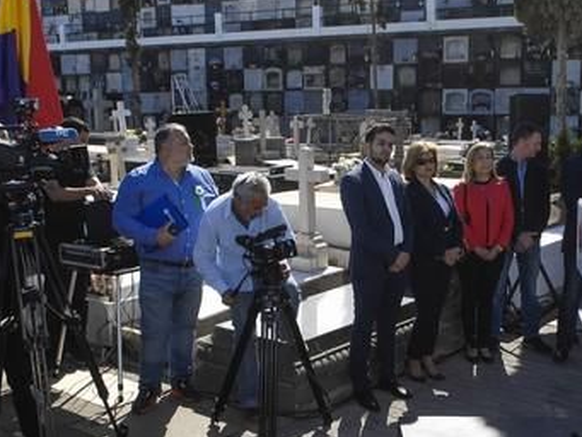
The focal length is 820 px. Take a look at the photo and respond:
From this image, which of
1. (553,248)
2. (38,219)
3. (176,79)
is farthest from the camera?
(176,79)

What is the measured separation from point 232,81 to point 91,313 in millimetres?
37726

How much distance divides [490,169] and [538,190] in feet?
1.73

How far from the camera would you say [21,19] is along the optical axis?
774 centimetres

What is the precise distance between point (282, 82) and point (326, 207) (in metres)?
32.5

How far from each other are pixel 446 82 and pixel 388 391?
33.0m

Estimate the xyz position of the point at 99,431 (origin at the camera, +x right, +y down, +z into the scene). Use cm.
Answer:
(-120, 134, 525)

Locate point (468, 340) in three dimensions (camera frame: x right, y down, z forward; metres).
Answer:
(1.44, 0.99, 6.53)

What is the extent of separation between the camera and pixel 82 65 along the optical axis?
5064 cm

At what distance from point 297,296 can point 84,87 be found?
1862 inches

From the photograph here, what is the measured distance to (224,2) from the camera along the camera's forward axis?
4548 cm

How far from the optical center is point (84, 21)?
171 ft

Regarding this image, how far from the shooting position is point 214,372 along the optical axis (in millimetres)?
5952

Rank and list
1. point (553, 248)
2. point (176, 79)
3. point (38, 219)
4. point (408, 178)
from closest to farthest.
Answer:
point (38, 219), point (408, 178), point (553, 248), point (176, 79)

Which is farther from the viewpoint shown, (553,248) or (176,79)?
(176,79)

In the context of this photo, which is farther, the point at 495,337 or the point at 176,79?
the point at 176,79

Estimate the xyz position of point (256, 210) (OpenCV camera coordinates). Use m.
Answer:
(-0.21, -0.05, 5.19)

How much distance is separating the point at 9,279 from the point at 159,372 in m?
1.29

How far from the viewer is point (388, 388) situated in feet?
18.8

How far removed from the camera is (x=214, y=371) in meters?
5.95

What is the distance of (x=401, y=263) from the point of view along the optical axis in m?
5.40

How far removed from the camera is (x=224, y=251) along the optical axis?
5276 millimetres

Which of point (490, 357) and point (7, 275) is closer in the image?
point (7, 275)
